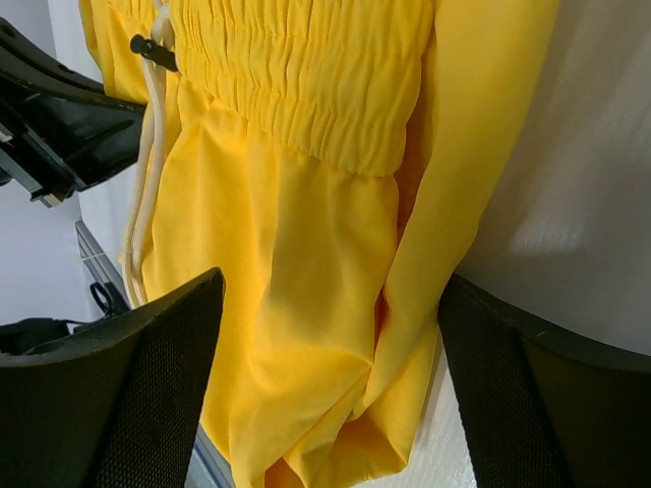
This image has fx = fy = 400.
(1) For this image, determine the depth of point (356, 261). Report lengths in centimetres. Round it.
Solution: 14 centimetres
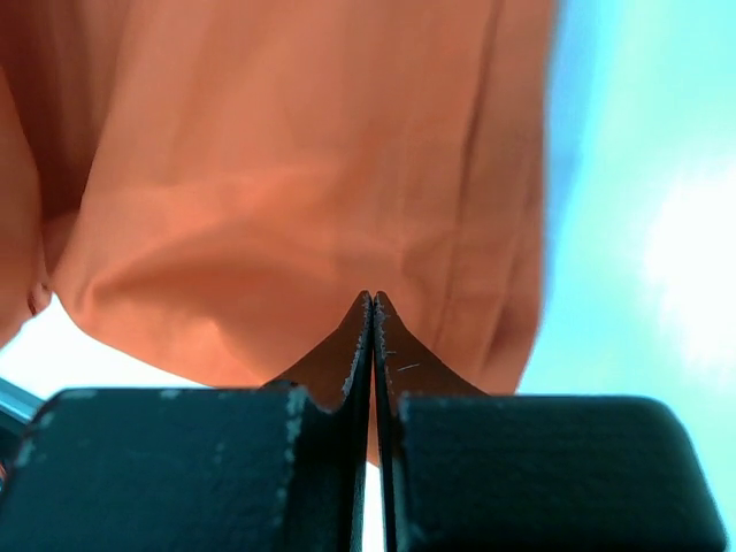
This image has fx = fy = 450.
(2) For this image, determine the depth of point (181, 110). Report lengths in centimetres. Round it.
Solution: 19 centimetres
